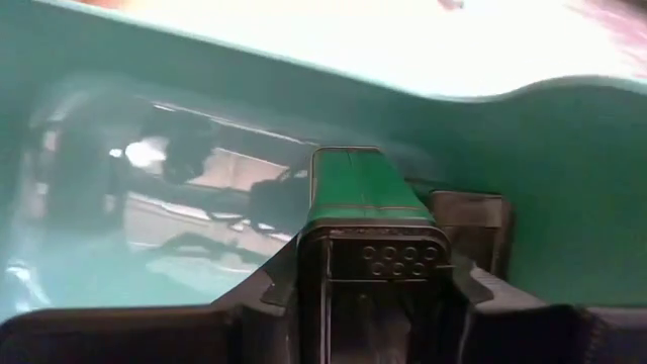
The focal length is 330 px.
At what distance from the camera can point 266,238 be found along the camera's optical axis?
0.609 ft

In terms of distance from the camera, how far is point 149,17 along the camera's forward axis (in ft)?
0.599

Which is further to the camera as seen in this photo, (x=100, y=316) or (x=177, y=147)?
(x=177, y=147)

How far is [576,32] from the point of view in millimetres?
181

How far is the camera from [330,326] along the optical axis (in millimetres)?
76

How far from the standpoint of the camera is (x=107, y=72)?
0.162 m

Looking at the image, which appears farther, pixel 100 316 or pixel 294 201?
pixel 294 201

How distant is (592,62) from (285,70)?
0.564 ft

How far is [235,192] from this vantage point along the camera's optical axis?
0.604 ft

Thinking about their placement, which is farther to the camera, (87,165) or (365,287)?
(87,165)

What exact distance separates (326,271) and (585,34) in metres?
0.208

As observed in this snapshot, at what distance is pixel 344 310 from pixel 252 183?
12.2 centimetres

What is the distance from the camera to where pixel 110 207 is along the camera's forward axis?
7.19 inches

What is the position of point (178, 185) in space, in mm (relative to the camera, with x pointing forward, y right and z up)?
(183, -85, -2)

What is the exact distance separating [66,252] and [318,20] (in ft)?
0.628

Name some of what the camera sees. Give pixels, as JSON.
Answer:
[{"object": "flat dark tin", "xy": [352, 187]}]

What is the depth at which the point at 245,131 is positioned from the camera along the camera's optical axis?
0.594 ft

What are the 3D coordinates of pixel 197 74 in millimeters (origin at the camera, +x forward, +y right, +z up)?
(168, -68, 56)
